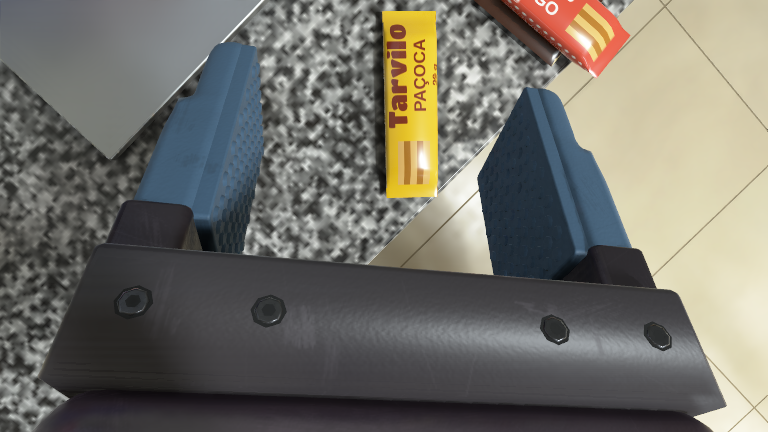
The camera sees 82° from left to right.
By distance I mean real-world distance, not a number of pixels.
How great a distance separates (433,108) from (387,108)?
1.22 inches

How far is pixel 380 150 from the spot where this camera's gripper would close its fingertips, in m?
0.19

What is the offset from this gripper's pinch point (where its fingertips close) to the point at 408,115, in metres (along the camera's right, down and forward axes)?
(0.016, -0.040, 0.170)

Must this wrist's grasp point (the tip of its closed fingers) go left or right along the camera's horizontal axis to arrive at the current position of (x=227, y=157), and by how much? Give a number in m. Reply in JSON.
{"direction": "left", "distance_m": 0.031}

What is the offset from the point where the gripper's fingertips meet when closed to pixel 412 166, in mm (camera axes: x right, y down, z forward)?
(19, -6, 174)

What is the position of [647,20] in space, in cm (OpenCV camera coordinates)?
(70.4, -52.2, 119.1)

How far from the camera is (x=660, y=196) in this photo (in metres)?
1.25

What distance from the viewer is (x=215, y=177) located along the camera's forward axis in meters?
0.08

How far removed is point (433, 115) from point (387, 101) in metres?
0.03

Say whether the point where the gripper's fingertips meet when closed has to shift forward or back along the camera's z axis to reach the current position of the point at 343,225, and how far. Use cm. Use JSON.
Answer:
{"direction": "forward", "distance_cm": 19.2}

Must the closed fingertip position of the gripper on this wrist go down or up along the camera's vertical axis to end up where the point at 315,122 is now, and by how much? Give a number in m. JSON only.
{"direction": "up", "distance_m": 0.038}

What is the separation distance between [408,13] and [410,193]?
12.1 centimetres

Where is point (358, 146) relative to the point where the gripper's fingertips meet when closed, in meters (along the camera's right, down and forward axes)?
(-0.018, -0.022, 0.186)

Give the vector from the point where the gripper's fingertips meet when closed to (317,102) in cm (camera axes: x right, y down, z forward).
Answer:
(-4.6, -5.2, 18.1)

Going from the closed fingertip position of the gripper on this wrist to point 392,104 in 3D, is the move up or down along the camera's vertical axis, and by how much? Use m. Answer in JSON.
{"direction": "up", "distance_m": 0.047}

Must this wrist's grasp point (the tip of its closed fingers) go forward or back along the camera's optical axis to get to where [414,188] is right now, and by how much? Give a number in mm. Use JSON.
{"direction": "forward", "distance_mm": 184}

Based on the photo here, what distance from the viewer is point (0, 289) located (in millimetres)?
311

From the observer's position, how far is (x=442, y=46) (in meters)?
0.31

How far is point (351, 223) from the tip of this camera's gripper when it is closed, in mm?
196

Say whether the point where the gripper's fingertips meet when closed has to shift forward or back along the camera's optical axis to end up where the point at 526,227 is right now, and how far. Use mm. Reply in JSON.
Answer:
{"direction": "back", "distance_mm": 19}
